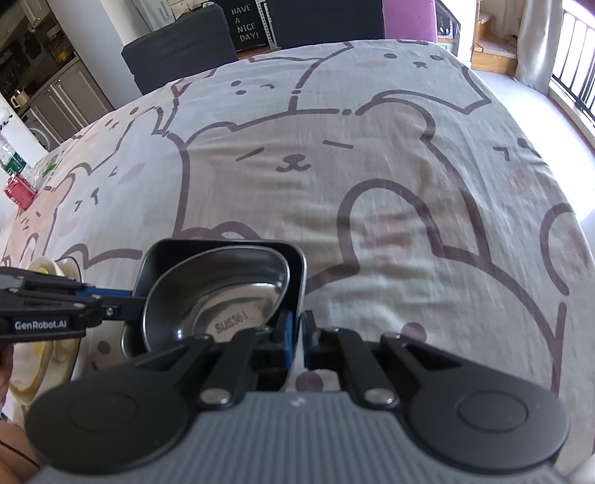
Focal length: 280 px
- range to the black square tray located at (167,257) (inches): 7
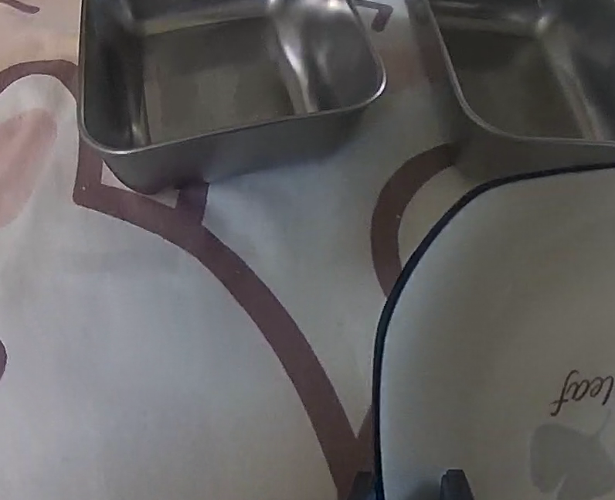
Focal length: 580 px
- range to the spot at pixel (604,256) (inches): 6
